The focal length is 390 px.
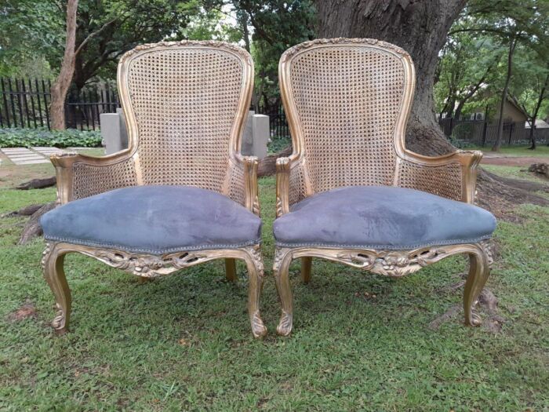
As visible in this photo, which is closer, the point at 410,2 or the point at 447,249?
the point at 447,249

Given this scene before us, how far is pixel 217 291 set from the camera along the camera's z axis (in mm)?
2164

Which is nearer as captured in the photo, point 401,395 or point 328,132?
point 401,395

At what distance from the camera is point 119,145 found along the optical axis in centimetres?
302

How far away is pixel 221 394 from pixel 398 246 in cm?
85

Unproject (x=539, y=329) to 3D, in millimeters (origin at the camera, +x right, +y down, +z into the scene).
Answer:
(1230, 572, 1799)

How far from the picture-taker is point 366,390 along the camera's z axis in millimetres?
1427

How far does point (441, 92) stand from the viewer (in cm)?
1998

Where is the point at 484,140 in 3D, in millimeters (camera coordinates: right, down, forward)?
(10187, -3161, 18797)

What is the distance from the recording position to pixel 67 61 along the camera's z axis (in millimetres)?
9172

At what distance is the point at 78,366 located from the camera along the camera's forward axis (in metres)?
1.54

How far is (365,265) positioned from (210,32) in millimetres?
11913

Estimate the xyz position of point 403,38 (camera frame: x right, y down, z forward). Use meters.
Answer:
(1.10, -1.43, 3.29)

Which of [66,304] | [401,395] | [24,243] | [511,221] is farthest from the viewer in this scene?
[511,221]

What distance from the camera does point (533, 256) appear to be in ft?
8.69

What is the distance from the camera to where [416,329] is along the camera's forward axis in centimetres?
182

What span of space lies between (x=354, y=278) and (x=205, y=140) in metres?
1.21

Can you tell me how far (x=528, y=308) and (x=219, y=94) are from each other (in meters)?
2.01

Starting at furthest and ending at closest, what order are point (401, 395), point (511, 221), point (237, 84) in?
point (511, 221) > point (237, 84) > point (401, 395)

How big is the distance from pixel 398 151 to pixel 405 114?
0.73ft

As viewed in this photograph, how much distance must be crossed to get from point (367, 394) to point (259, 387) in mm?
397

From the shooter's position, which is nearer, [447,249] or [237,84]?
[447,249]

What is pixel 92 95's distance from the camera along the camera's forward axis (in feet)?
39.9
